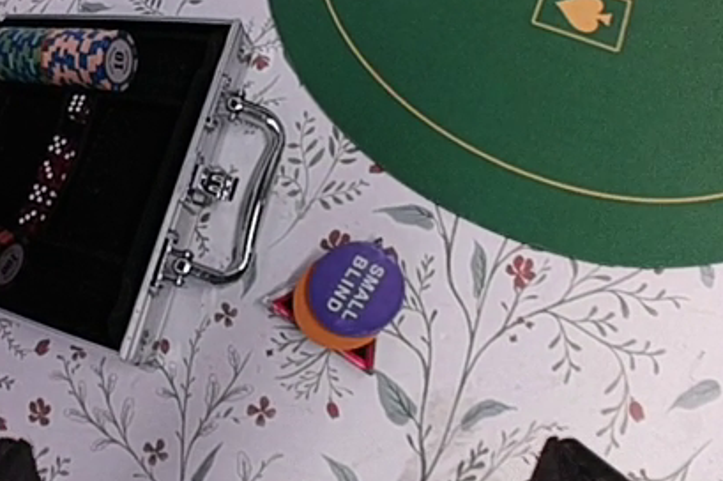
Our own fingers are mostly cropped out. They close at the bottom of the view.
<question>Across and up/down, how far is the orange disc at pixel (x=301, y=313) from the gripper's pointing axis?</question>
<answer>0.008 m to the right; 0.097 m down</answer>
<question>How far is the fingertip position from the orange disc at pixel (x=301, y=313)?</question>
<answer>~0.194 m</answer>
